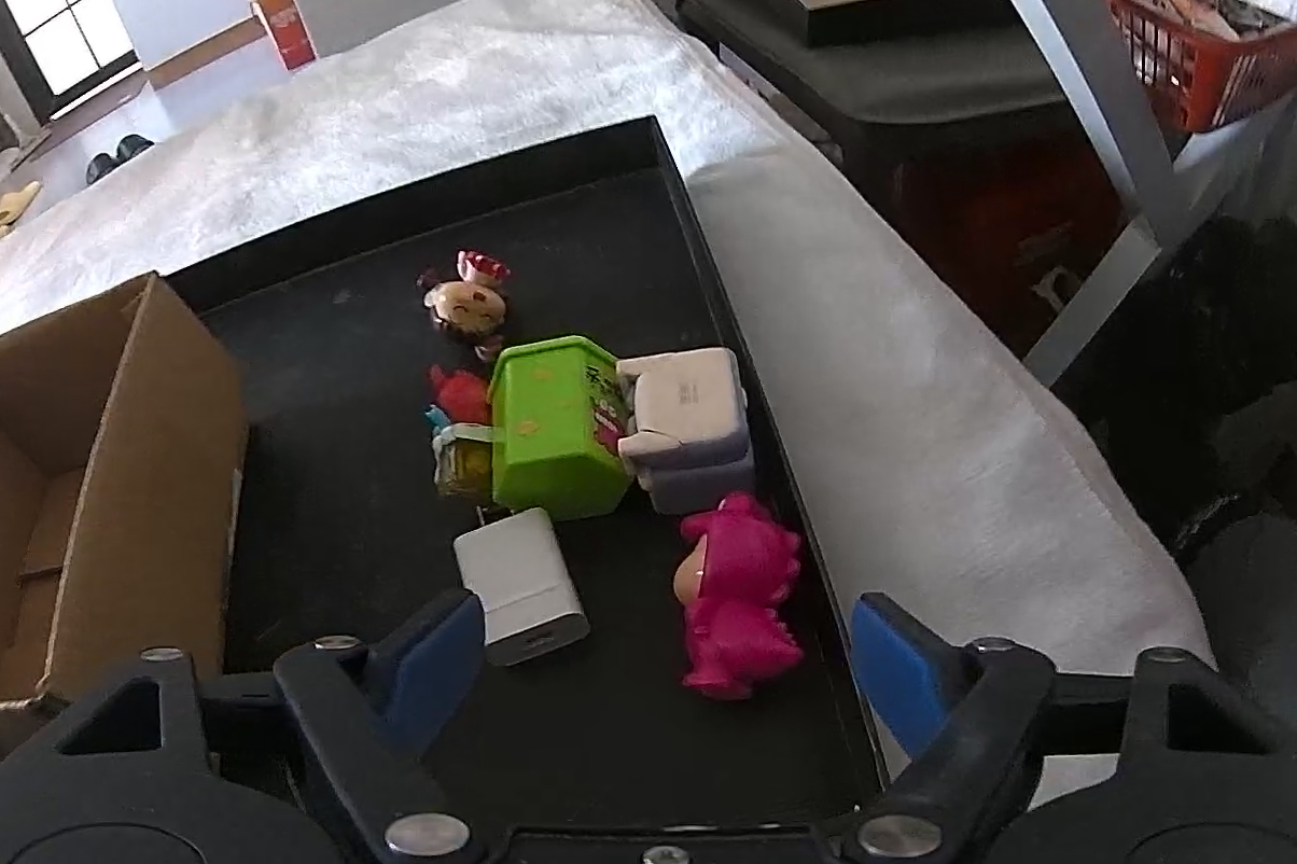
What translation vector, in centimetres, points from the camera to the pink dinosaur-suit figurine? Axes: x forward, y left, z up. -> (23.0, -2.2, -4.6)
